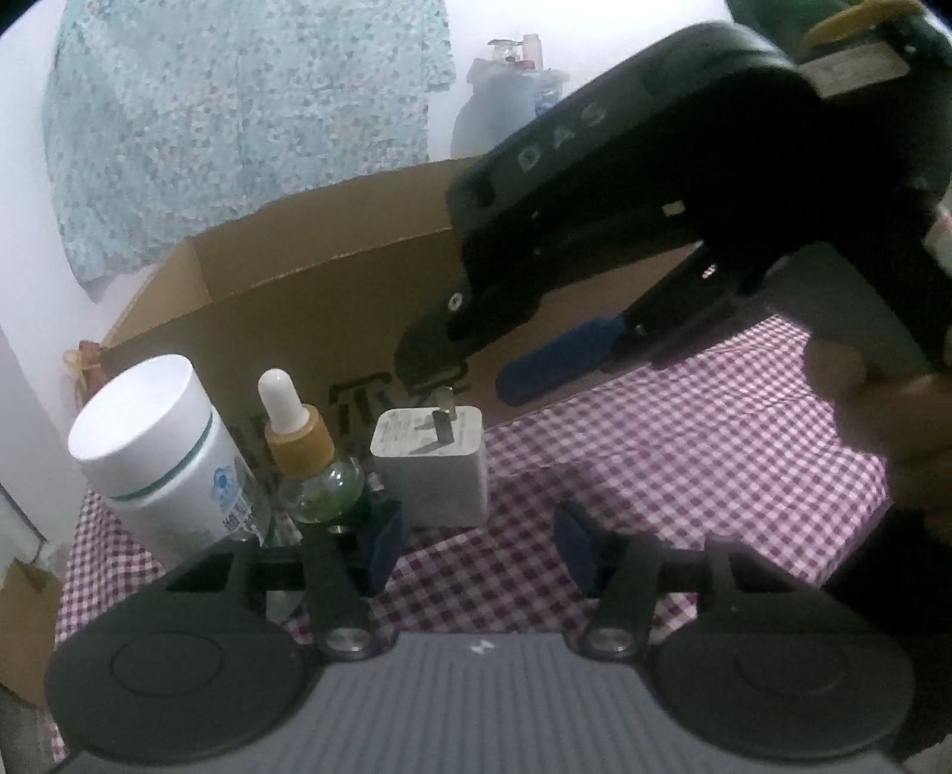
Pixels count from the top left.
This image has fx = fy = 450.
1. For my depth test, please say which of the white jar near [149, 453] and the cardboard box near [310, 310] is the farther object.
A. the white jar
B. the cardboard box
B.
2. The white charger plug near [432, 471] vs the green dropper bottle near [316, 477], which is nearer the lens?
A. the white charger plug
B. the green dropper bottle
B.
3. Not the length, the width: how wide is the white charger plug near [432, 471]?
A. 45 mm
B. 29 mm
A.
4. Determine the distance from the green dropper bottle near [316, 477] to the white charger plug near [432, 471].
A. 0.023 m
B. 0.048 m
B.
